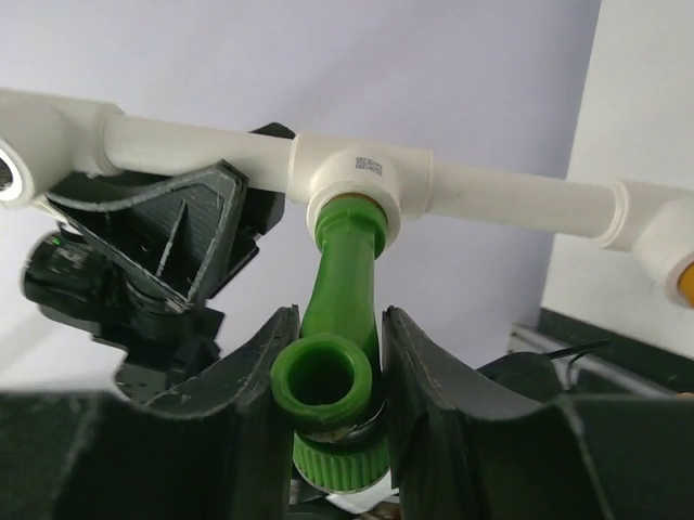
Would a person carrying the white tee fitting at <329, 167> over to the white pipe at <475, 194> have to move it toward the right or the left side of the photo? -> Right
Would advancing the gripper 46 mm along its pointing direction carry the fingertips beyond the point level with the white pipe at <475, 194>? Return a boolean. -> False
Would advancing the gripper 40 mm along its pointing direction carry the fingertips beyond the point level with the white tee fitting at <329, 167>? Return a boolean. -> False
